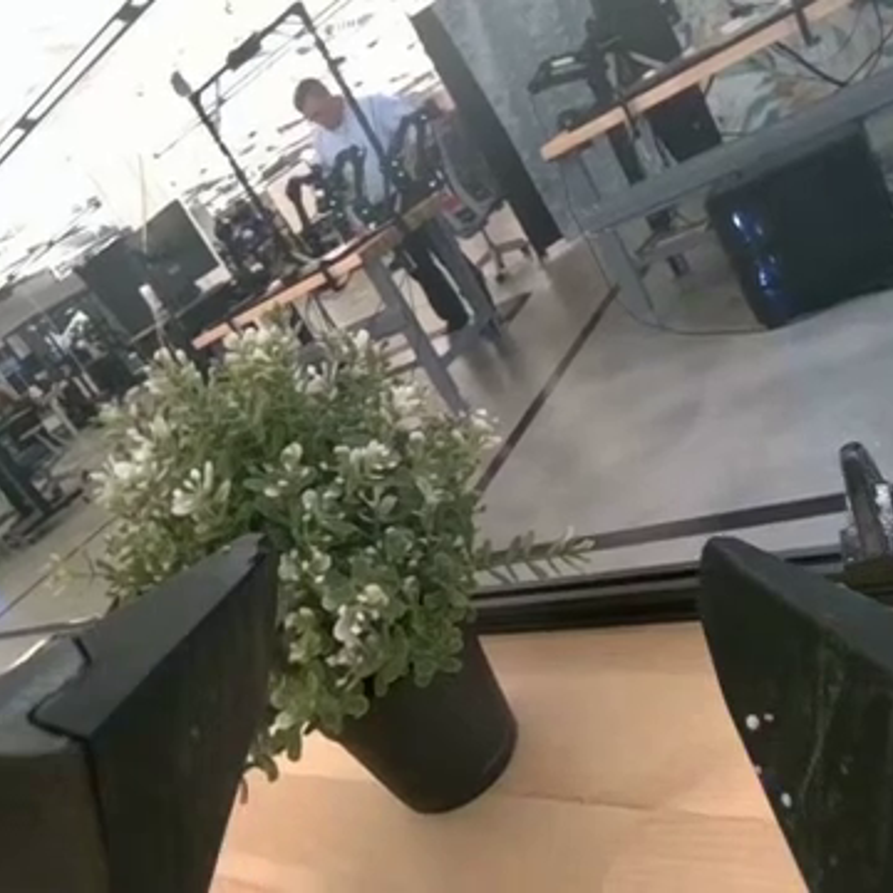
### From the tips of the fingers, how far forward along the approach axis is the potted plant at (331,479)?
Approx. 17 cm.

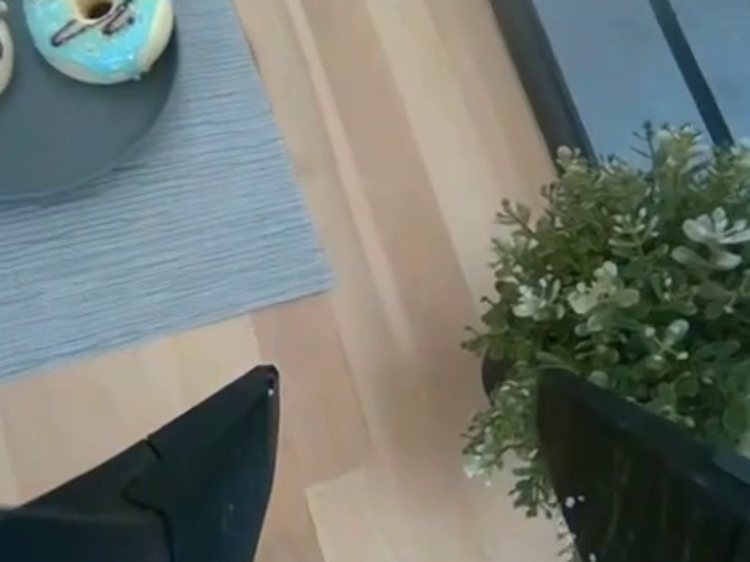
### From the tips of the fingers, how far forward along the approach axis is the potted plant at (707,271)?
Approx. 9 cm.

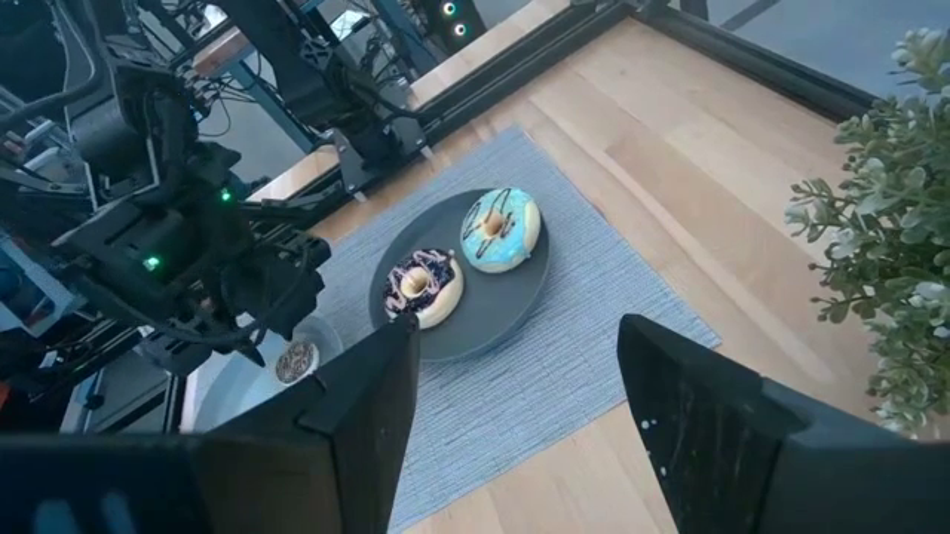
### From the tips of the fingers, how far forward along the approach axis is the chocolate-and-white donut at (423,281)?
Approx. 33 cm.

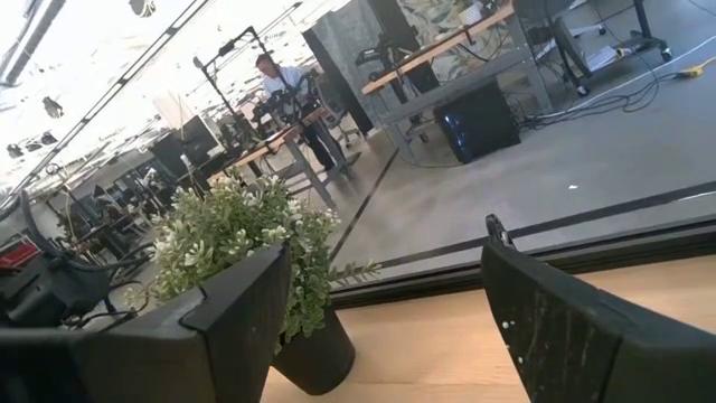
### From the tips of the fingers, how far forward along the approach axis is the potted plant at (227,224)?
Approx. 16 cm.

